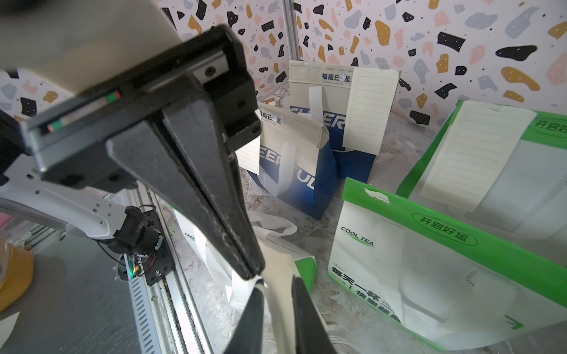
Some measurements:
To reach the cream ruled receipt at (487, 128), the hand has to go right.
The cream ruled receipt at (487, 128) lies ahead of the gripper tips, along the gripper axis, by 18.9 centimetres.
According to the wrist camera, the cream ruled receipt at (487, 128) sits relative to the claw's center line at 2.6 centimetres up.
